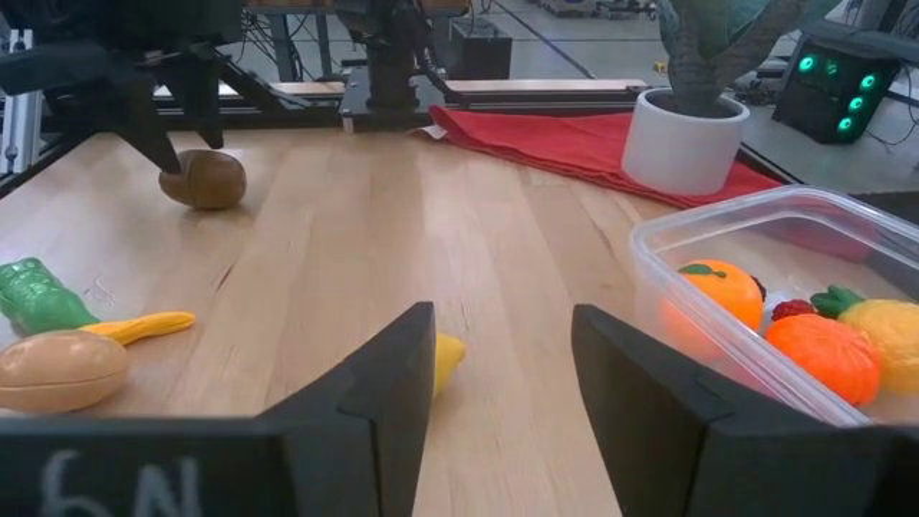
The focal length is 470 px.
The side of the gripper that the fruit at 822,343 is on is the right.
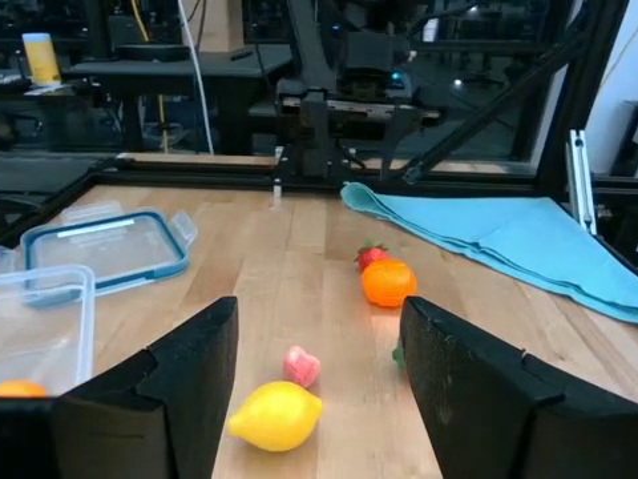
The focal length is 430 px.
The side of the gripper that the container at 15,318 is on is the left.
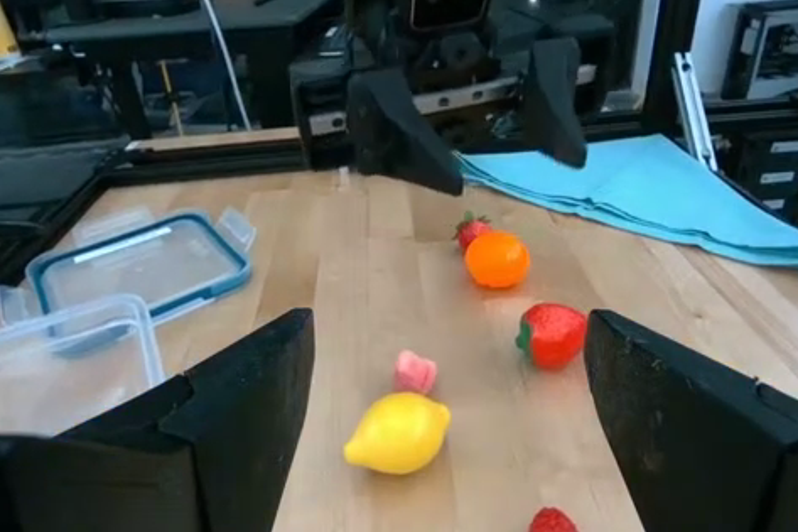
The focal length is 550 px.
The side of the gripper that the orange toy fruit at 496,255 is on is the right.
